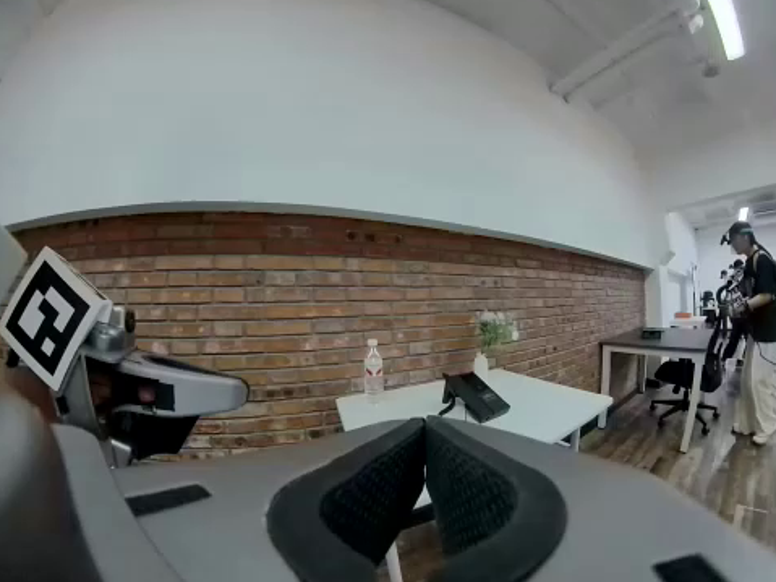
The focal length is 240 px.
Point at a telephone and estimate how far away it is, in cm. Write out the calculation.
Pixel: (467, 388)
Edges: (442, 395), (504, 400)
Apparent size = √((504 − 442)² + (400 − 395)²) = 62 px
Actual size ≈ 20.3 cm
Distance = focal length × actual size / apparent size = 240 × 20.3 / 62 = 78.6 cm
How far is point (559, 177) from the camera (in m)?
1.38
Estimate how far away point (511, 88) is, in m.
1.26
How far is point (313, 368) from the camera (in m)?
0.85
